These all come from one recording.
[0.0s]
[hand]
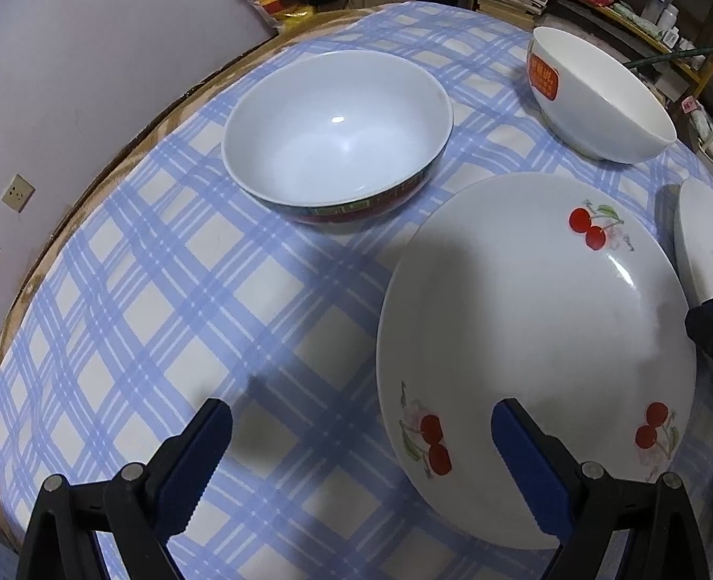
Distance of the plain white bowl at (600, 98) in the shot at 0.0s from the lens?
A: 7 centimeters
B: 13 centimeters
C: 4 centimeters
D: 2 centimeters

B

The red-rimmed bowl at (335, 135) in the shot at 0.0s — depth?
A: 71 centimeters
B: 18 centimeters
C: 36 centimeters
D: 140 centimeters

B

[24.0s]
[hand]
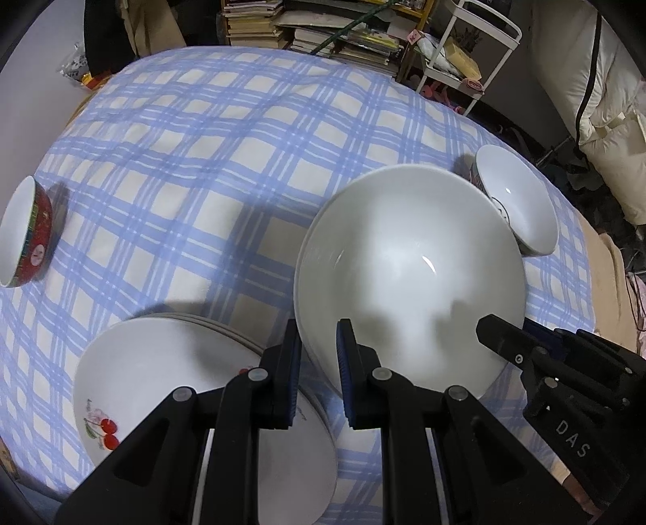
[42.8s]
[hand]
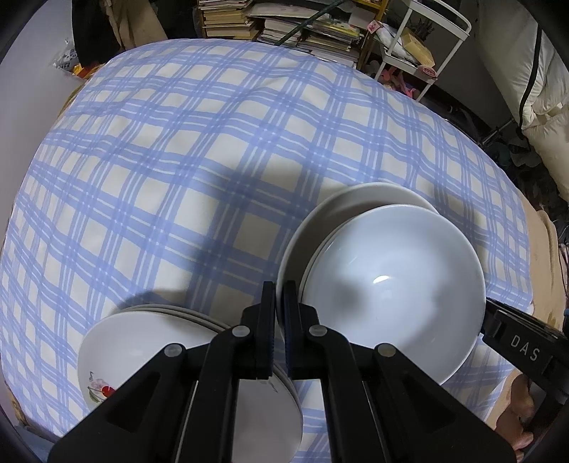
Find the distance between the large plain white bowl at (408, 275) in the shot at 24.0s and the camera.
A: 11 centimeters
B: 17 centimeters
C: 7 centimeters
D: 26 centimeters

B

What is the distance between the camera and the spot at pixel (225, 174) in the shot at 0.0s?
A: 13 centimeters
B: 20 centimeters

B

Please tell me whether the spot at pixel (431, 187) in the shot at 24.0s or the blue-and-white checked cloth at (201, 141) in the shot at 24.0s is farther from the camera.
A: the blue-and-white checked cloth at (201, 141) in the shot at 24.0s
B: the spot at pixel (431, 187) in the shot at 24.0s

A

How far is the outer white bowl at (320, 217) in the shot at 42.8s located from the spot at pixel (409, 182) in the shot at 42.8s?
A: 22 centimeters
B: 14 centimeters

B

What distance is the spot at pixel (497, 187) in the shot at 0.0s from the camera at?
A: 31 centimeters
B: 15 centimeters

B

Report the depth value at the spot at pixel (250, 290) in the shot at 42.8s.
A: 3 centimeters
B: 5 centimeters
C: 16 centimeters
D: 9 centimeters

C

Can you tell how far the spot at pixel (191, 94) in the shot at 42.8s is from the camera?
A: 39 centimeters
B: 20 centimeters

B

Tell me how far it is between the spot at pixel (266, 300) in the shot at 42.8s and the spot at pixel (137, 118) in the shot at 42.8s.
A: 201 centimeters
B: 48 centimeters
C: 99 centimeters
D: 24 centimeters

D

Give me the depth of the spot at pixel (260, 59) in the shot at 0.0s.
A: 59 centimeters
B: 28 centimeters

B

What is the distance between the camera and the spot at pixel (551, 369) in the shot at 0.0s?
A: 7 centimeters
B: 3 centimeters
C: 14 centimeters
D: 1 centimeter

C

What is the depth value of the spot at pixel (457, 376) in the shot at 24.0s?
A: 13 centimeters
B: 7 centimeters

A

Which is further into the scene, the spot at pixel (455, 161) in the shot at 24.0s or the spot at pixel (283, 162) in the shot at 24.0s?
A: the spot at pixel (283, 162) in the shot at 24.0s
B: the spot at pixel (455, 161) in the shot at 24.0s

B

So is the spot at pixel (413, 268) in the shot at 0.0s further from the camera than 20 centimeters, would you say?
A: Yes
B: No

B

